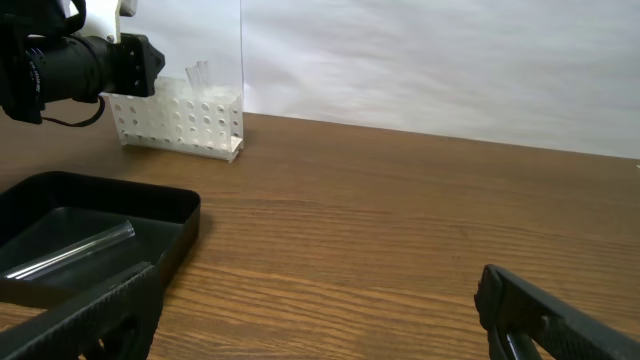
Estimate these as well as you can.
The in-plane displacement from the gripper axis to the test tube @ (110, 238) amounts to 21.7 cm left and 13.4 cm down.
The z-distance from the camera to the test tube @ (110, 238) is 33.4 cm.
